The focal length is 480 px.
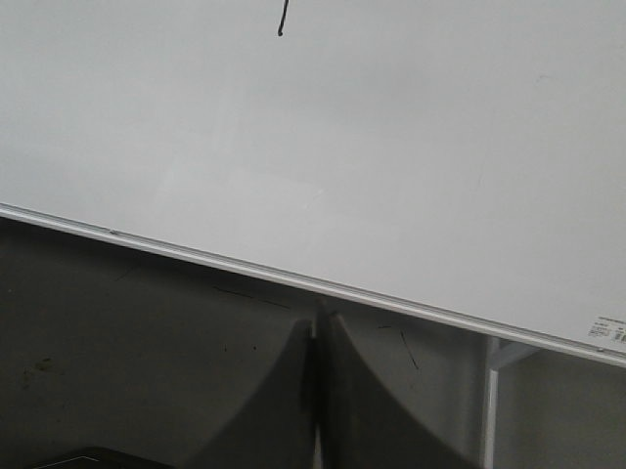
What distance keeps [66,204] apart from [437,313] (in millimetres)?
407

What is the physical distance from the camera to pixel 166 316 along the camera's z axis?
3.857 feet

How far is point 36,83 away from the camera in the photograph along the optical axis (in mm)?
451

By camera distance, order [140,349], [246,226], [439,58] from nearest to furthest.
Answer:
[439,58], [246,226], [140,349]

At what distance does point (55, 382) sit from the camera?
3.593 feet

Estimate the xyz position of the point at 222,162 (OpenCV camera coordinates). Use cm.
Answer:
(-8.3, -5.8, 45.8)

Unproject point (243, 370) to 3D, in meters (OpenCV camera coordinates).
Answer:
(-0.156, 0.343, 1.123)

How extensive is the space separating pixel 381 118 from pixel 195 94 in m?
0.167

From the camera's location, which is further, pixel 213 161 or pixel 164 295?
pixel 164 295

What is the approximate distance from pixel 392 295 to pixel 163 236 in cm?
24.9

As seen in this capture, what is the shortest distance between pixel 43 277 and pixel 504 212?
114.0 cm

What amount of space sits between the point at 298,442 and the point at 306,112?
37.6cm

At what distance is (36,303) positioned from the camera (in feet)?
3.839

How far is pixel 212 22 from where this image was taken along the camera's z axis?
398 millimetres

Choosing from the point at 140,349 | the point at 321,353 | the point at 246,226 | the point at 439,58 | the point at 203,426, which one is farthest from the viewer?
the point at 140,349

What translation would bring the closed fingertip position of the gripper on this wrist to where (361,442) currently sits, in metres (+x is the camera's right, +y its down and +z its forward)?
(0.004, -0.002, -0.051)

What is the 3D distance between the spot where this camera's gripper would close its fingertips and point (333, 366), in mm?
29

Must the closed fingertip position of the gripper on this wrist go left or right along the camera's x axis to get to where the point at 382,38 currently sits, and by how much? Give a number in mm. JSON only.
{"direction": "right", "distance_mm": 54}

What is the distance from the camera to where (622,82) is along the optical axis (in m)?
0.364

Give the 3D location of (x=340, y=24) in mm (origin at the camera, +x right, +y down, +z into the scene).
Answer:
(24, -156, 381)

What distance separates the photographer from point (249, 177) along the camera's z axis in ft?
1.510

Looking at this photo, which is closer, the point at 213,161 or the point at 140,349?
the point at 213,161

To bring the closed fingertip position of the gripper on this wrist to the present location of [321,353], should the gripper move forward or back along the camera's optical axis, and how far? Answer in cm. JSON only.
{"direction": "back", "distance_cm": 2.3}

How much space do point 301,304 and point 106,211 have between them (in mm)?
742

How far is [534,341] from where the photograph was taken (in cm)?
48.7

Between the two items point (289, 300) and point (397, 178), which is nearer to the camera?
point (397, 178)

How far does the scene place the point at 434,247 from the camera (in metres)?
0.459
